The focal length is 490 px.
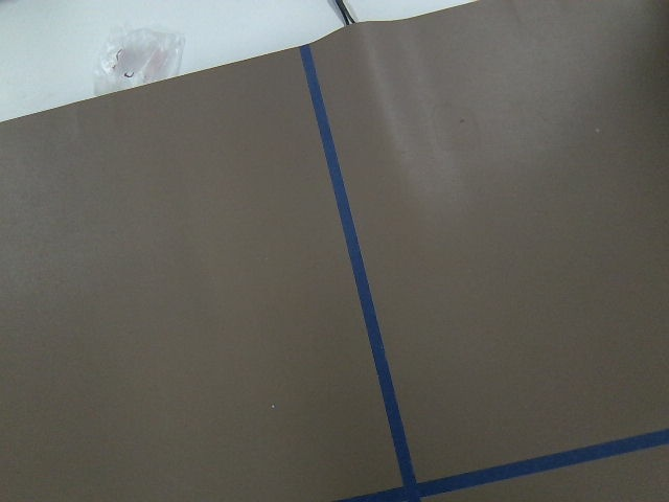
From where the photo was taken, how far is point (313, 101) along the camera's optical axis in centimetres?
44.8

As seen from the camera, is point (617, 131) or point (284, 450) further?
point (617, 131)

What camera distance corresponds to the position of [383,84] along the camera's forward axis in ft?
1.46

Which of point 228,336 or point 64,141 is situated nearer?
point 228,336

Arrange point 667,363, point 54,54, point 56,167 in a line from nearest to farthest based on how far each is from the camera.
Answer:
point 667,363 < point 56,167 < point 54,54

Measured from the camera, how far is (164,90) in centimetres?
46.7

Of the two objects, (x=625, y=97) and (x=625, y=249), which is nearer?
(x=625, y=249)

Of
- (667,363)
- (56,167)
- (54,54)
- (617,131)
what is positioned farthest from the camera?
(54,54)

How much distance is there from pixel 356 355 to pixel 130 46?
0.48 m

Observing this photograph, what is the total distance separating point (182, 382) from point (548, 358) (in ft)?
0.97

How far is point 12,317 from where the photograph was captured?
16.95 inches

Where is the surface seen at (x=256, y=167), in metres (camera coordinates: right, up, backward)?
(-0.071, 0.077, -0.440)

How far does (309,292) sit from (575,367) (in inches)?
8.55

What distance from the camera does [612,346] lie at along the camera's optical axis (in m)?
0.38

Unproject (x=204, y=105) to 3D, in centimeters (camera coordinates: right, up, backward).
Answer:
(-12.3, 14.0, -45.9)

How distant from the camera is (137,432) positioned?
39.7 cm

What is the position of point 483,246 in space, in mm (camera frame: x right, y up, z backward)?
(124, 6, -403)

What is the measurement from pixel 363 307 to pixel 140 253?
20.4 cm

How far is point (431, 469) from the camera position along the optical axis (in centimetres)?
36.9

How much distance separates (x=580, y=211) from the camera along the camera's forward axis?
0.40 meters

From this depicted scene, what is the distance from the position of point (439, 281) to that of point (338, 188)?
11.9 cm

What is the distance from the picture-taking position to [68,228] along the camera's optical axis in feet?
1.46

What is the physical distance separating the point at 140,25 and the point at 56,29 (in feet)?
0.38
